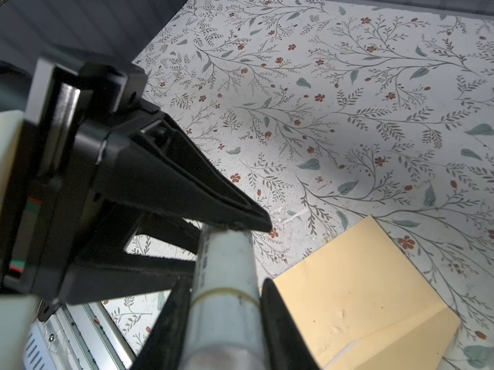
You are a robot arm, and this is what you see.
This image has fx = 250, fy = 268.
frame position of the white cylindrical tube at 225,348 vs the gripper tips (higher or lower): lower
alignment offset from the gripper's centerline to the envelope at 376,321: right by 17.0 cm; down by 20.3 cm
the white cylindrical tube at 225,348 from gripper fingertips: 3.2 cm
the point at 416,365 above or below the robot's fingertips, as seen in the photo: below
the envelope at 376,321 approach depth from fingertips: 10.8 cm
